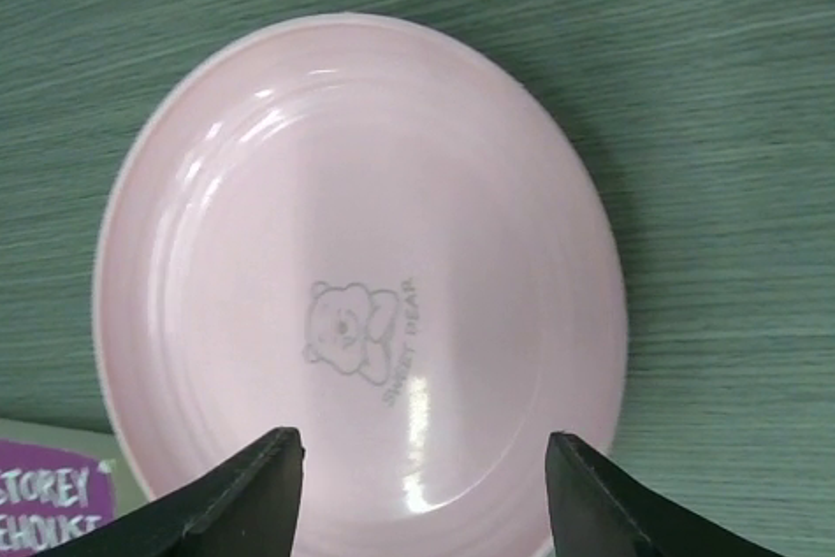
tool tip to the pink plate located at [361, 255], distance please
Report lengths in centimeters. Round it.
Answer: ~10 cm.
